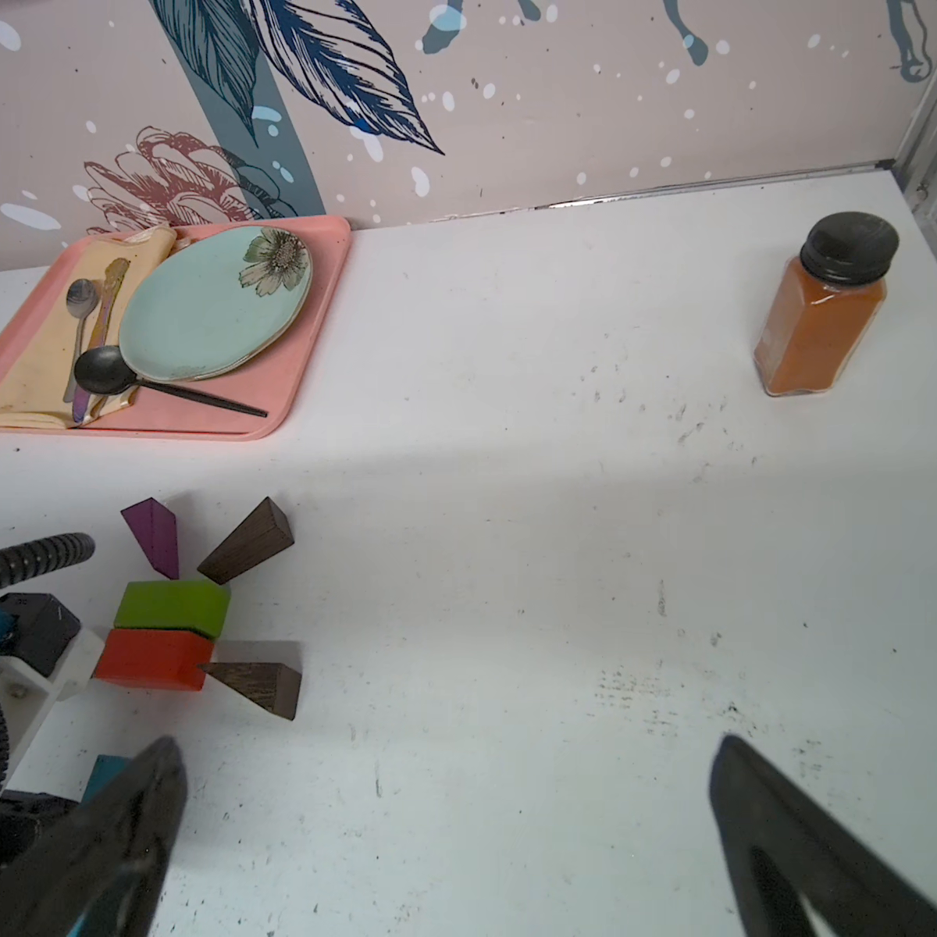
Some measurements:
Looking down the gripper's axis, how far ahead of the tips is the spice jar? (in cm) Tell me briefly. The spice jar: 24.2cm.
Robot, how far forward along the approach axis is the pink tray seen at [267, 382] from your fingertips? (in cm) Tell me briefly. Around 38.5cm to go.
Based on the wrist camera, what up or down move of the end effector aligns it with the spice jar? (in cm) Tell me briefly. Go 3.6cm up.
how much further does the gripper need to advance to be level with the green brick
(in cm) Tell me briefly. Around 20.5cm to go.
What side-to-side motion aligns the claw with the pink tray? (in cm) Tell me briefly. Maybe 16.5cm left.
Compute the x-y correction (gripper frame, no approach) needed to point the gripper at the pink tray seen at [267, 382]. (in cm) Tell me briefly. Shift 16.5cm left and 6.0cm down.
